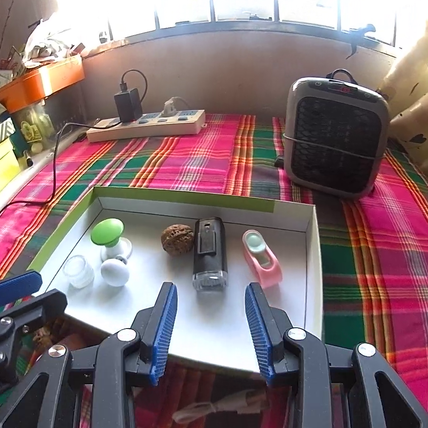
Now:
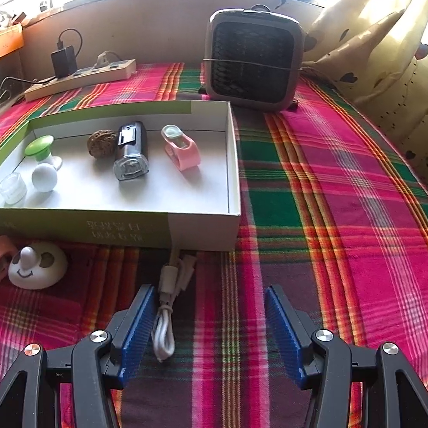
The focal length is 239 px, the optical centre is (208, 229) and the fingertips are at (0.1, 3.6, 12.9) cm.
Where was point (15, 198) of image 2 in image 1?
[82, 284]
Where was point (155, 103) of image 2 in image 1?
[234, 193]
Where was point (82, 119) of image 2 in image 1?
[153, 199]
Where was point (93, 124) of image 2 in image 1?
[165, 207]
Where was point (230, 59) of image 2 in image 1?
[314, 143]
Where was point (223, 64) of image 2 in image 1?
[305, 146]
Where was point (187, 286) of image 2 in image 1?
[253, 413]
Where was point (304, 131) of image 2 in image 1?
[380, 227]
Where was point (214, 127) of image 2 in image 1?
[295, 227]
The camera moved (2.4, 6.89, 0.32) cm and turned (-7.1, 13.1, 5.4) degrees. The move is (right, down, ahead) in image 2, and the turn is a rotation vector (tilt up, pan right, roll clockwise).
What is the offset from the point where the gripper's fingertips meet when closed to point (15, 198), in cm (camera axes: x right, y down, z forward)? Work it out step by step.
Match in image 1: (82, 284)
Lens distortion: too large to triangulate
Estimated depth ≈ 16.5 cm
Right of the camera ≈ -17.8 cm
Down from the camera ≈ -2.9 cm
From the fingertips = (right, down, depth) - fingertips = (-17.8, -2.9, 16.5) - (0.1, 3.6, 12.9) = (-17.9, -6.5, 3.6) cm
Is that point where the fingertips would close? no
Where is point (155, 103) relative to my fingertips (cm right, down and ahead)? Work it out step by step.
Match in image 1: (234, 193)
Lens distortion: too large to triangulate
Estimated depth ≈ 20.7 cm
Right of the camera ≈ -5.2 cm
Down from the camera ≈ -12.4 cm
From the fingertips = (right, down, depth) - fingertips = (-5.2, -12.4, 20.7) - (0.1, 3.6, 12.9) = (-5.3, -16.0, 7.8) cm
Is that point where the fingertips would close? no
